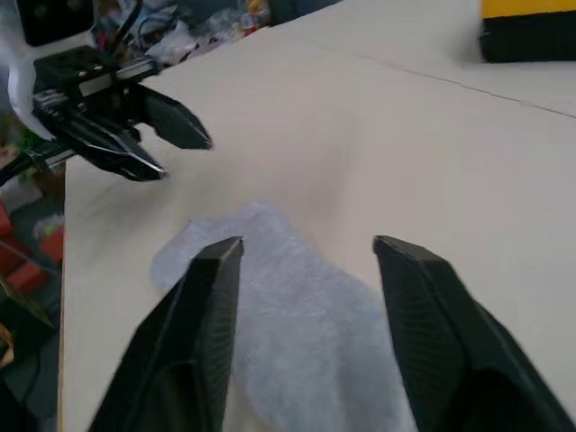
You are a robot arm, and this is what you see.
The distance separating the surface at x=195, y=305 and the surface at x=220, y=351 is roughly 1.3 centimeters.
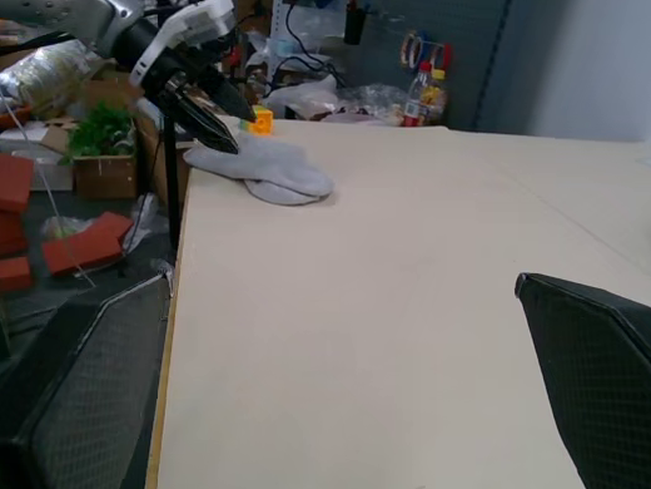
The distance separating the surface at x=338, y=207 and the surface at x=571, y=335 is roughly 38.6 centimeters.
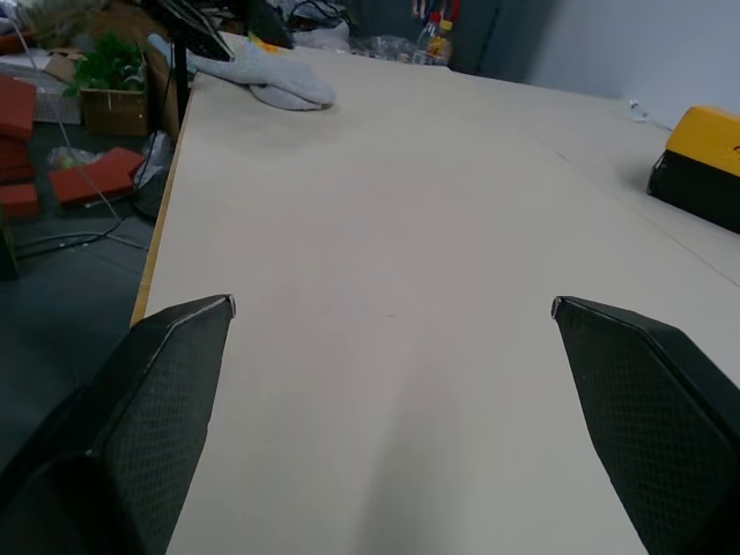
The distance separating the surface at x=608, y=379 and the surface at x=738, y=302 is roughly 29.5 centimeters.
